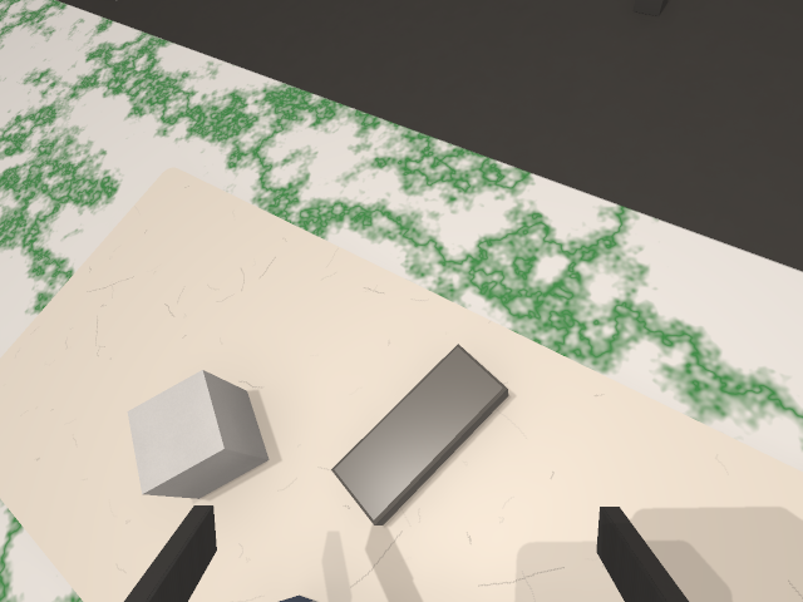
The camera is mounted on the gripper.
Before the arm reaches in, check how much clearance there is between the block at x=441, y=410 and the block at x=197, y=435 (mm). around 40 mm
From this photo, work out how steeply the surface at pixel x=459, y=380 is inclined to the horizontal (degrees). around 0°
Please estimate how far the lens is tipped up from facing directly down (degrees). around 28°
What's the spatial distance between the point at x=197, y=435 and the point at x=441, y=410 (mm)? around 108 mm
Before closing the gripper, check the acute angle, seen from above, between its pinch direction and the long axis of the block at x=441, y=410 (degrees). around 43°
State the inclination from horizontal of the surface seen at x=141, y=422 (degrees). around 0°
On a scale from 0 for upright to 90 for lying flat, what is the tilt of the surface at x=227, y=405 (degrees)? around 0°
